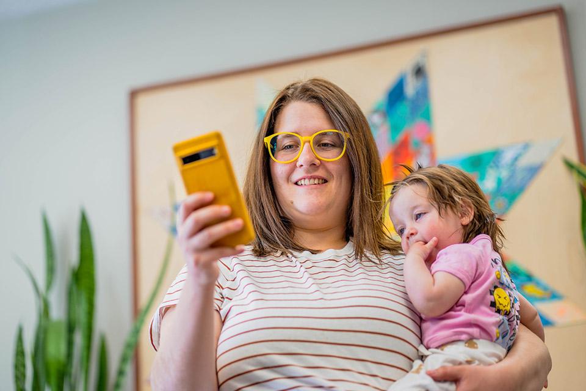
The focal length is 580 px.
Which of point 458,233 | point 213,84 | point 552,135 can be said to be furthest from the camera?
point 213,84

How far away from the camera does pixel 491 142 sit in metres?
2.29

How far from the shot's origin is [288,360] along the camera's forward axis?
108 centimetres

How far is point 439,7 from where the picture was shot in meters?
2.51

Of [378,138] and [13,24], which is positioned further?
[13,24]

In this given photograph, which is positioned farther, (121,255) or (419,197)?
(121,255)

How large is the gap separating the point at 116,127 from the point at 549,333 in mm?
2144

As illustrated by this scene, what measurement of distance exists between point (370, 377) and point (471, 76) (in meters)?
1.64

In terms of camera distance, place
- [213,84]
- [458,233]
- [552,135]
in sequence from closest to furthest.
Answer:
[458,233], [552,135], [213,84]

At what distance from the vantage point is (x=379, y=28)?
2.58m

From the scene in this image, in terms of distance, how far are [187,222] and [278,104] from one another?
26.5 inches

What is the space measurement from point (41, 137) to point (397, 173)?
1.86 metres

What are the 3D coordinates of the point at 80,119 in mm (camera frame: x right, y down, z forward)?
(-1084, -388, 2982)

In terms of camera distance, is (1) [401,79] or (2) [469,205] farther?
(1) [401,79]

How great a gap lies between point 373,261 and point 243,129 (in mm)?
1435

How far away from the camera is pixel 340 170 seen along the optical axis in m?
1.39

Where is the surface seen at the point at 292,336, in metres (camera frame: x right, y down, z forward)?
(0.00, 0.26, 1.09)

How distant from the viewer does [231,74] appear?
107 inches

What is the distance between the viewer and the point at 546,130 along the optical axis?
223 cm

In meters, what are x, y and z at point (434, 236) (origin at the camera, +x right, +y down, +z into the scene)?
(0.30, 0.09, 1.22)

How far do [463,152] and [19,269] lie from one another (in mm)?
2174

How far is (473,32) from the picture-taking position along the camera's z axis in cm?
242

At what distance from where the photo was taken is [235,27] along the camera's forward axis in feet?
9.28
